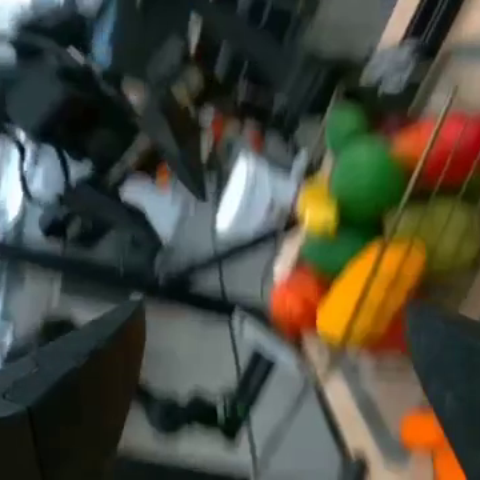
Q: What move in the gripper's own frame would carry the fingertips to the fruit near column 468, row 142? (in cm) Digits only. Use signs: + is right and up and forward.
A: (18.1, 1.0, 25.9)
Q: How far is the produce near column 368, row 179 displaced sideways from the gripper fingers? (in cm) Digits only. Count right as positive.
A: 10.5
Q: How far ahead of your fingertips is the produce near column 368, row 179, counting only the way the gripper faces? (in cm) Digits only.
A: 26.8
